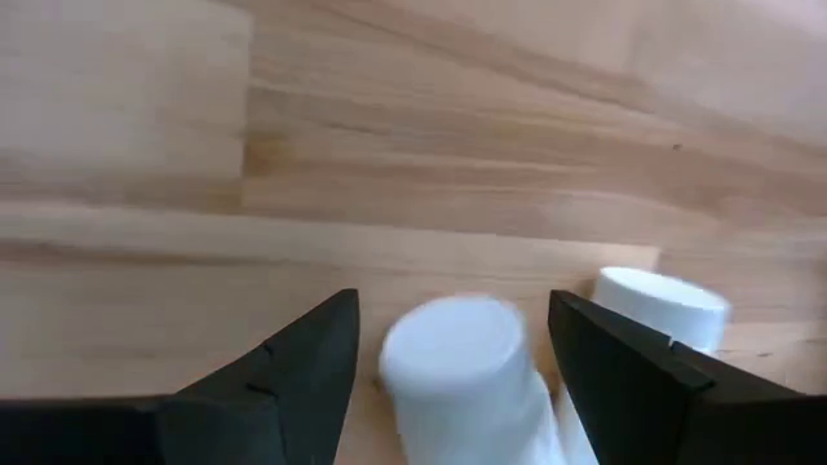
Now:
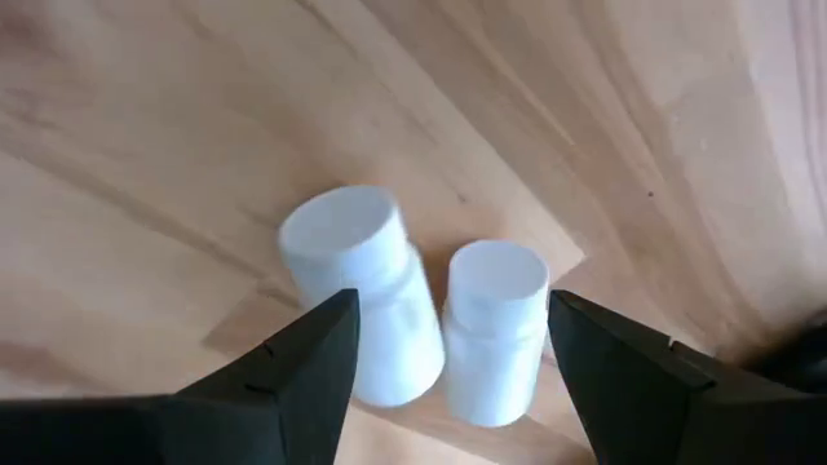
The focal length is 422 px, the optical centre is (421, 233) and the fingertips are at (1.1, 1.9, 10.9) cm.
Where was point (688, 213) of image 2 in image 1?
[729, 132]
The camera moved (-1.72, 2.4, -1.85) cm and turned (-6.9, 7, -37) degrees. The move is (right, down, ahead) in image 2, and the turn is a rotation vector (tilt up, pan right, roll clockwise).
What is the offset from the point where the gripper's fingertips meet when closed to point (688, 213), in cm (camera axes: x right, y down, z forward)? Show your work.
Match in image 1: (729, 132)
Lens distortion: small
Corrected for the turn = (729, 132) rotated by (6.9, -7, 37) degrees = (674, 269)
Disparity in y = 269 - 213 = 56 px
Pixels from centre = 269 - 233 = 36 px
Depth = (focal length · move down - pixels from centre · move ahead) / disparity = (422 · 2.4 - 36 · (-1.85)) / 56 = (1012.8 - (-66.6)) / 56 = 1079.4 / 56 = 19.3 cm
Right of the camera = (x - centre x) · depth / focal length = (688 - 421) · 19.3 / 422 = 12.2 cm
Down from the camera = (y - centre y) · depth / focal length = (213 - 233) · 19.3 / 422 = -0.9 cm
From the fingertips = (right, down, depth) - fingertips = (12.2, -0.9, 19.3) - (1.1, 1.9, 10.9) = (11.1, -2.8, 8.4) cm
Would the fingertips close on that exact spot? no
